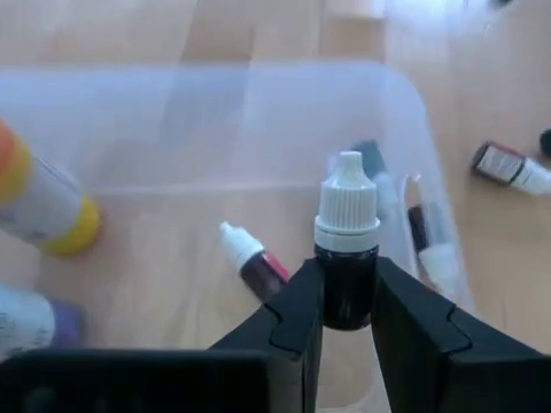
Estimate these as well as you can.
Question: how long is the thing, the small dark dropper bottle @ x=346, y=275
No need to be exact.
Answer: Around 5 centimetres long.

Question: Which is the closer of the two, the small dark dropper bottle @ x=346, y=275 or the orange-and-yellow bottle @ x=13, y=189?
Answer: That's the small dark dropper bottle.

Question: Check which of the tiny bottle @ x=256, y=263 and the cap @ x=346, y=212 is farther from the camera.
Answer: It would be the tiny bottle.

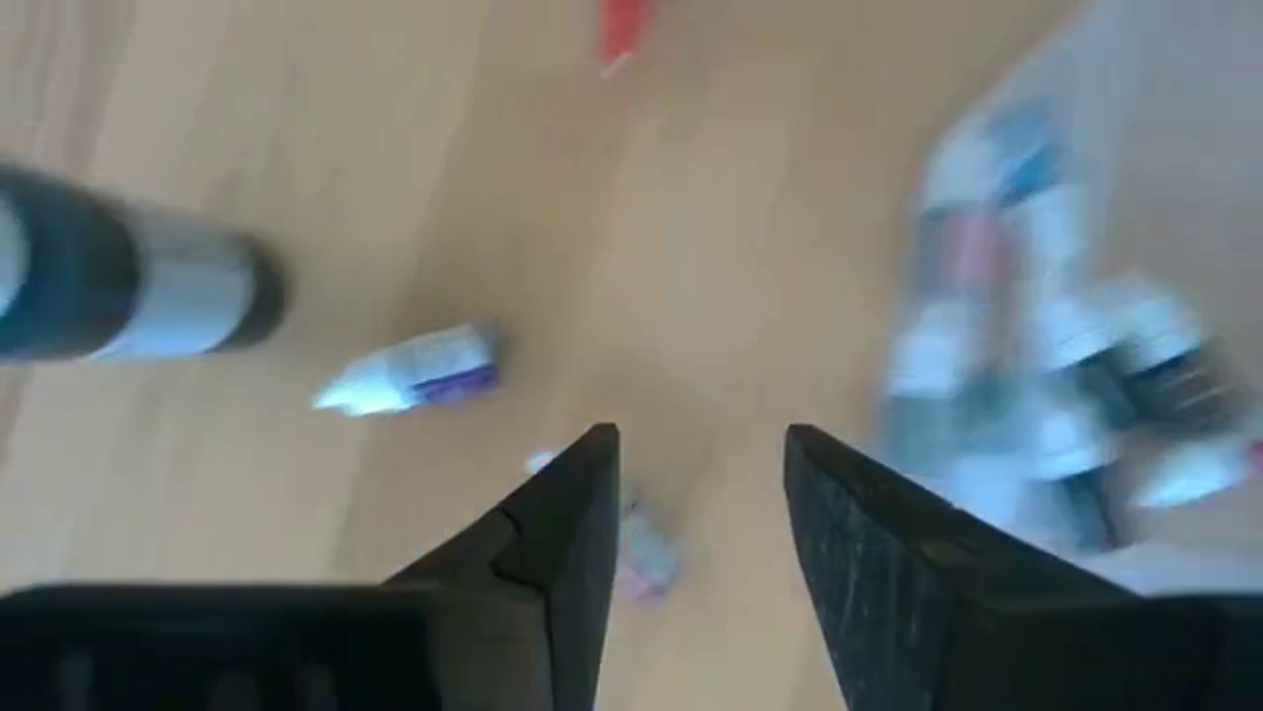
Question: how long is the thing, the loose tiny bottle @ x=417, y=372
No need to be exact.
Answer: Around 5 centimetres long.

